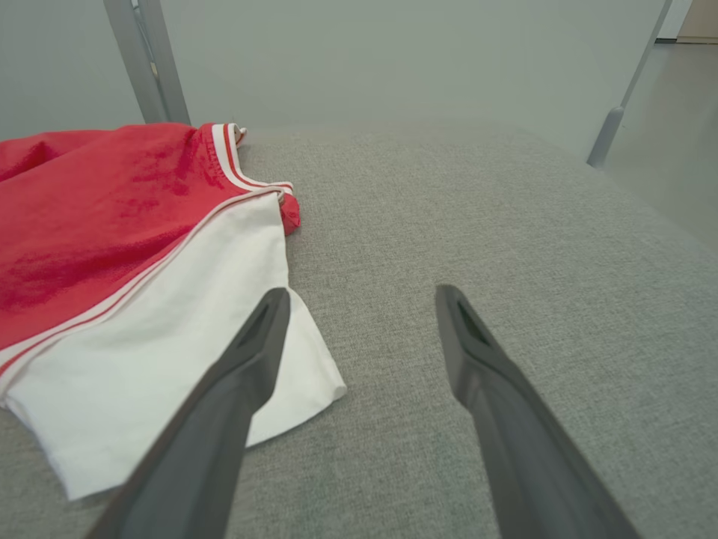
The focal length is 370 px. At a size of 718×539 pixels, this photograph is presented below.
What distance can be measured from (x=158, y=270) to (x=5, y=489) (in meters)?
0.101

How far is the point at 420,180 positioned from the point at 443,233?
0.073 meters

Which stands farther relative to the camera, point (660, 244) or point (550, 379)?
point (660, 244)

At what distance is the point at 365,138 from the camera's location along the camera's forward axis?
37.0 cm

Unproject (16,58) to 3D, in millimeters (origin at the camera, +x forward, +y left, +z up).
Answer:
(514, 517, 320)

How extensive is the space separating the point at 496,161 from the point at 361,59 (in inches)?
17.29

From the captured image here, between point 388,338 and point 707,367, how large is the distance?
16.6 cm

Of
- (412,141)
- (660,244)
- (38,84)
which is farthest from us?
(38,84)

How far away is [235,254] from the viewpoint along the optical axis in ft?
0.612

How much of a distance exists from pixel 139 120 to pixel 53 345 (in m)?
0.611

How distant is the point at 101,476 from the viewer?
0.401ft

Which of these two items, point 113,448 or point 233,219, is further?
point 233,219

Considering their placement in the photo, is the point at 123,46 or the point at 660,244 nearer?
the point at 660,244

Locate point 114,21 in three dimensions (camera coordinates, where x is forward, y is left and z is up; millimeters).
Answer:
(525, 366, 373)

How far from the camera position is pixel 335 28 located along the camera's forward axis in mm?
616

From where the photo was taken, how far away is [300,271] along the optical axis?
0.698 feet

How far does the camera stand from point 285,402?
151 mm

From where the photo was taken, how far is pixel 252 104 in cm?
66.0

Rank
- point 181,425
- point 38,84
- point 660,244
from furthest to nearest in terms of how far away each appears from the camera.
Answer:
point 38,84
point 660,244
point 181,425

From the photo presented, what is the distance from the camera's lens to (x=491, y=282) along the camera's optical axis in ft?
0.717

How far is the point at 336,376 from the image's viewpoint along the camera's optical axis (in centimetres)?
15.9

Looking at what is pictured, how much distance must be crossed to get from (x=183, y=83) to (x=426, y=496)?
0.697 m

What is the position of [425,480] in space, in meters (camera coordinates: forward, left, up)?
(0.141, -0.026, -0.081)
